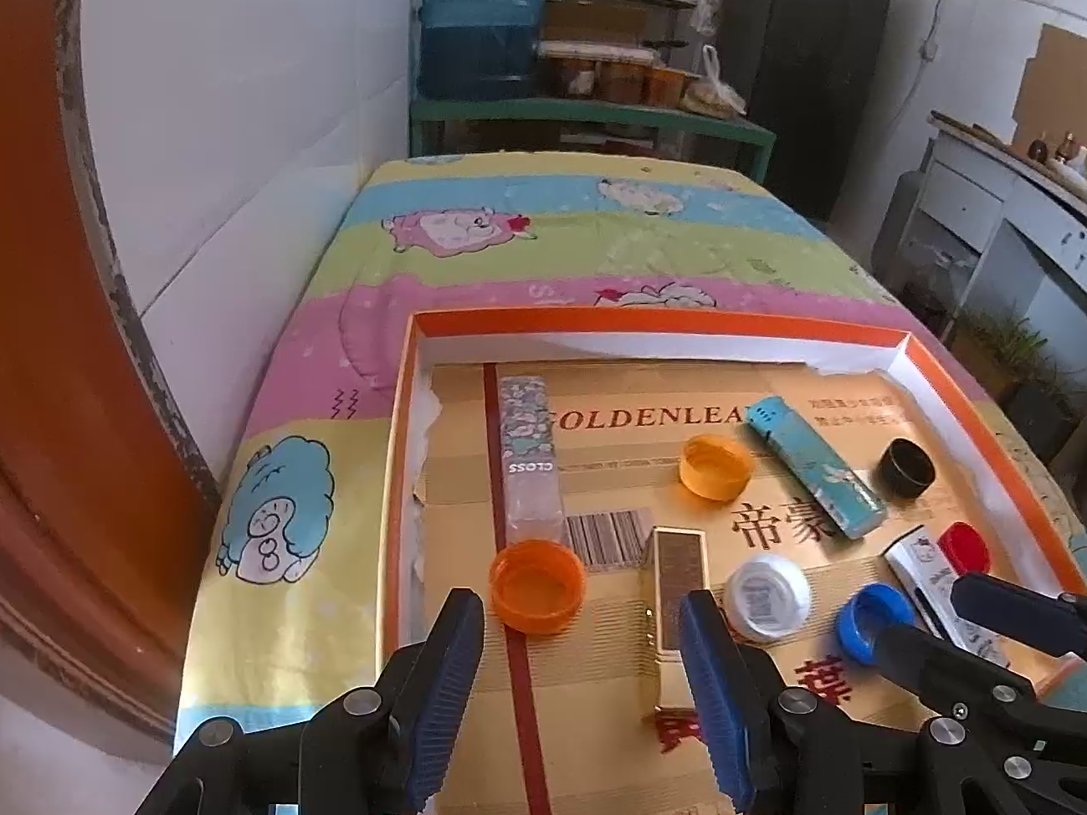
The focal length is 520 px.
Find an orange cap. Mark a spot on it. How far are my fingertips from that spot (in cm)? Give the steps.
Where the fingertips would meet: pixel (583, 603), depth ≈ 13.1 cm
Orange cap: pixel (535, 580), depth ≈ 16.2 cm
Forward = object depth − fingertip depth = 16.2 − 13.1 = 3.1 cm
Right of the fingertips ≈ -1.5 cm
Down from the fingertips ≈ 0.1 cm
Total distance = √(forward² + right² + down²) = √(3.1² + (-1.5)² + 0.1²) = 3.4 cm
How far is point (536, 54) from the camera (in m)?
0.836
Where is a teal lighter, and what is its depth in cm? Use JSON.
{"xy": [852, 504], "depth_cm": 19.4}
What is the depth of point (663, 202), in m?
0.469
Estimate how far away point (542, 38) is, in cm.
84.2
